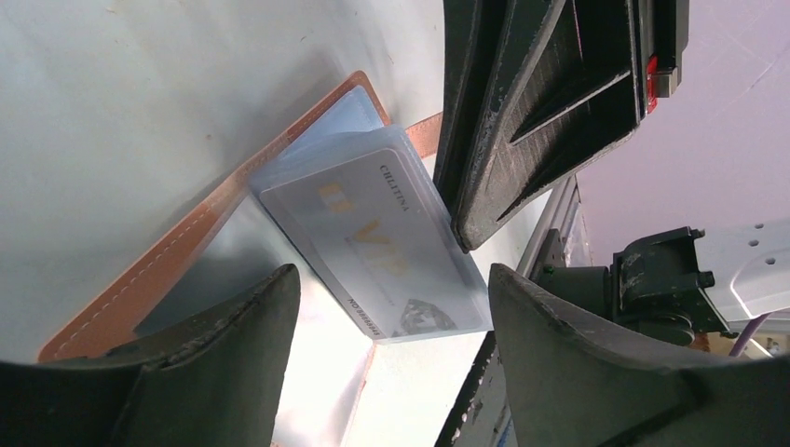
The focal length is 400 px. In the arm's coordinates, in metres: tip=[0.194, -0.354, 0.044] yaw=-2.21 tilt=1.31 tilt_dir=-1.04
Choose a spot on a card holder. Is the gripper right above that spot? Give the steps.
Card holder: pixel (100, 330)
Spot straight below the gripper: (392, 272)
Offset right in the image: about -0.078 m
Offset up in the image: about -0.018 m
Image right, in the arm's axes = (cos(yaw), sin(yaw)) = (cos(-2.21), sin(-2.21)) = (-0.597, -0.803)
Image up, in the arm's axes = (-sin(yaw), cos(yaw)) = (0.803, -0.597)
Move = offset right * image right + offset up * image up = -0.078 * (-0.597, -0.803) + (-0.018) * (0.803, -0.597) = (0.032, 0.073) m
Goal = tip + move = (0.194, -0.354) + (0.032, 0.073) = (0.226, -0.281) m
Length of the move = sqrt(0.032^2 + 0.073^2) = 0.080 m
Lined up (within 0.02 m)? 0.080 >= 0.02, so no
